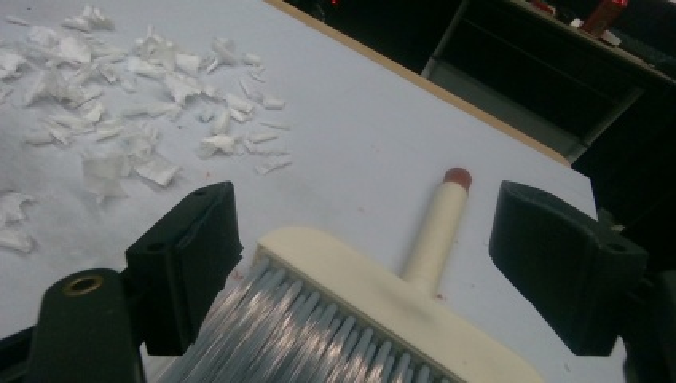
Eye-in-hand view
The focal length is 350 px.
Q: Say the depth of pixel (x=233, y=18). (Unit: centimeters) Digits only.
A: 40.0
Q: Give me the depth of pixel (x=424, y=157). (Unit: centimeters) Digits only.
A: 32.3
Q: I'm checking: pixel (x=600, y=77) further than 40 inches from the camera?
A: yes
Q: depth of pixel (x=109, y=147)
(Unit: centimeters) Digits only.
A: 20.3
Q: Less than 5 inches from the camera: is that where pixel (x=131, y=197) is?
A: no
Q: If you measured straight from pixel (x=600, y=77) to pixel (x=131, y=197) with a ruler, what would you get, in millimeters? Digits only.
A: 1703
